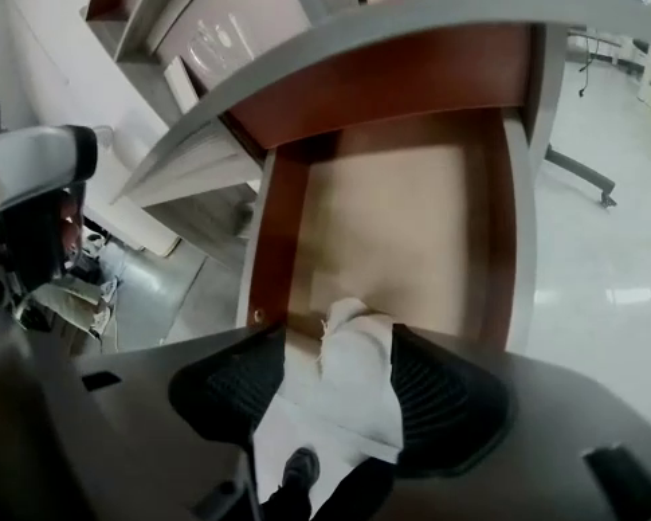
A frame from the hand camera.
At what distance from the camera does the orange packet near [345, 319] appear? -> This image doesn't seem to have an orange packet in it.
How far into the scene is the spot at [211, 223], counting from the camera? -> About 28 inches.
